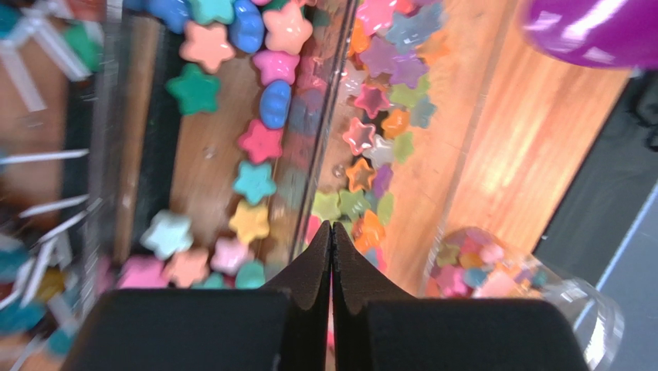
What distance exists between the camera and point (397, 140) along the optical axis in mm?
212

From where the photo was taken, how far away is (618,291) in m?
0.383

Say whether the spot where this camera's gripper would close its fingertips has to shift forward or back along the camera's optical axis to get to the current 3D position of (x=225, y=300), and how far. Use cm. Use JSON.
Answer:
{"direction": "back", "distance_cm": 11.6}

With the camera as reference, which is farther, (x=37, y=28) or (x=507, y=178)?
(x=507, y=178)

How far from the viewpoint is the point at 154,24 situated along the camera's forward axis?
0.157m

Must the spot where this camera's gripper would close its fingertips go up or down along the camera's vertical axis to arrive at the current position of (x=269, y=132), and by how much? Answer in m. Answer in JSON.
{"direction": "up", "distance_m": 0.049}

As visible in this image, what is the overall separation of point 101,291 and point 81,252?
23 mm

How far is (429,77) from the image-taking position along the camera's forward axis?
0.221 meters

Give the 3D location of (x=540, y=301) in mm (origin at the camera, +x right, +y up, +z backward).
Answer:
(21, -12, -34)

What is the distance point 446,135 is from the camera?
24.0 centimetres

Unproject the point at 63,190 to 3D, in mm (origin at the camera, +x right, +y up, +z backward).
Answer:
(-131, -1, -159)

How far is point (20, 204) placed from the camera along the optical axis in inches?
6.03

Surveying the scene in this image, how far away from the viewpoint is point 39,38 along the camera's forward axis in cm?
14.4

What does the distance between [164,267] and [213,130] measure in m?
0.081

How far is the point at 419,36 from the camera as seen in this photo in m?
0.190

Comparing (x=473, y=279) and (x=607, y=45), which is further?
(x=473, y=279)

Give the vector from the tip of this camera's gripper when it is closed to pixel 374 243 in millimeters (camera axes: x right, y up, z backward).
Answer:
(29, -19, -80)

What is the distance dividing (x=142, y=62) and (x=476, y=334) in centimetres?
18.5

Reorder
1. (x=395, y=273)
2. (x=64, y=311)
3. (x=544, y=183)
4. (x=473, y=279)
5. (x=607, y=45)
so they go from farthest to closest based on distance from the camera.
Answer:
(x=544, y=183), (x=395, y=273), (x=473, y=279), (x=64, y=311), (x=607, y=45)

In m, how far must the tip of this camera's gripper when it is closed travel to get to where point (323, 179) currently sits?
0.062

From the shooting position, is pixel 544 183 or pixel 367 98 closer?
pixel 367 98

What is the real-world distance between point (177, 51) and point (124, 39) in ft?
0.072

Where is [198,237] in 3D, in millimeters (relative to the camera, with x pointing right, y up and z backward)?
(-79, -29, -194)

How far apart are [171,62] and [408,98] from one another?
131 millimetres

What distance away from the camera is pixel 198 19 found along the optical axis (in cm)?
14.9

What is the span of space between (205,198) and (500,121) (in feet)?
0.715

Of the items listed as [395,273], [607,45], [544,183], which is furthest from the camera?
[544,183]
